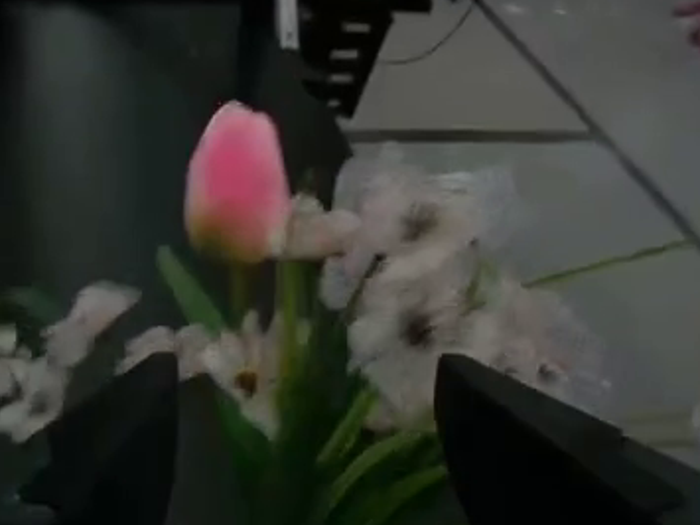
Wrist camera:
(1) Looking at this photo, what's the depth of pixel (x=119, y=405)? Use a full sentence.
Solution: Judging by eye, pixel (x=119, y=405) is 8.0 cm from the camera.
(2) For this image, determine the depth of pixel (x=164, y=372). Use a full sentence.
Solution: Seen from the camera, pixel (x=164, y=372) lies at a depth of 9.4 cm.
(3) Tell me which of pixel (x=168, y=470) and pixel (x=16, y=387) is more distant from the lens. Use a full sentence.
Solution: Of the pair pixel (x=168, y=470) and pixel (x=16, y=387), the one farther out is pixel (x=16, y=387).
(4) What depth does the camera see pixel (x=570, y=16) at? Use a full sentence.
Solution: The distance between the lens and pixel (x=570, y=16) is 346.1 cm.
